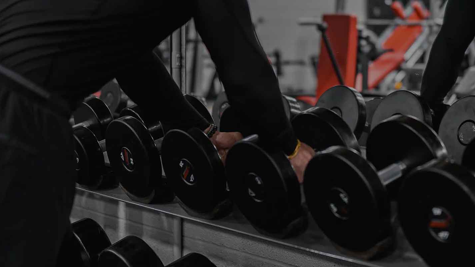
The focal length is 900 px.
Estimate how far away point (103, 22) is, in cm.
159.5
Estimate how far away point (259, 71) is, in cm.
166.4
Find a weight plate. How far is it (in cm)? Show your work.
Location: (347, 199)
Edge pixels: (321, 151), (373, 247)
Apparent size = √((373 − 321)² + (247 − 151)²) = 109 px
Physical size ≈ 19.5 cm
Depth = focal length × physical size ÷ apparent size = 900 × 19.5 ÷ 109 = 161.0 cm
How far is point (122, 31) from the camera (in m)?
1.621
